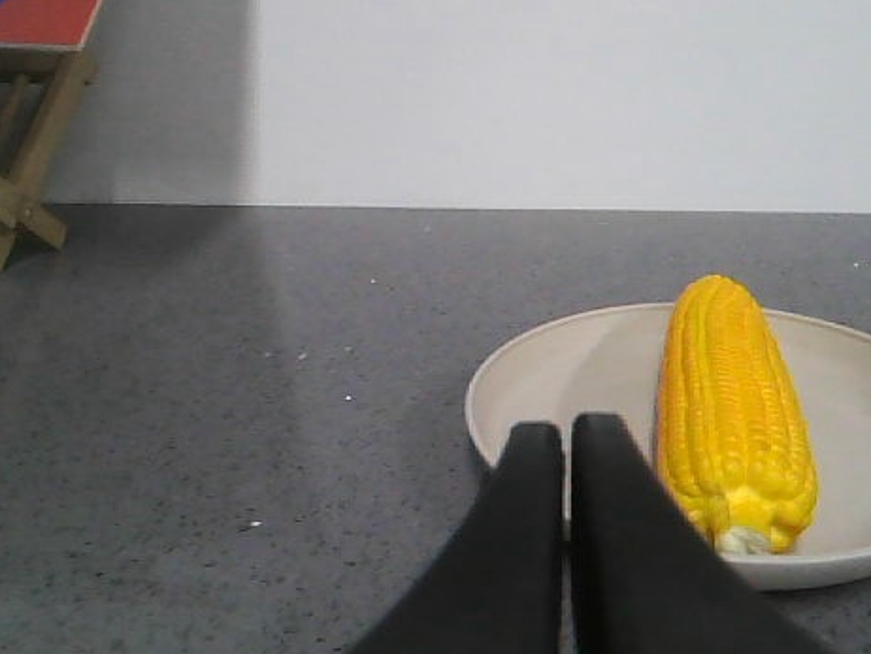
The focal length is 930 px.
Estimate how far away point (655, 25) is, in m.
0.666
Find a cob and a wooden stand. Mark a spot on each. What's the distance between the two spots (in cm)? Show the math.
Cob: pixel (730, 445), depth ≈ 32.5 cm
Wooden stand: pixel (31, 87), depth ≈ 66.3 cm
Gap across the image ≈ 47.0 cm
Depth gap = 66.3 − 32.5 = 33.8 cm
Total distance = √(gap across the image² + depth gap²) = √(47.0² + 33.8²) = 57.9 cm
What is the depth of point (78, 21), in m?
0.546
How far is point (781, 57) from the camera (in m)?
0.670
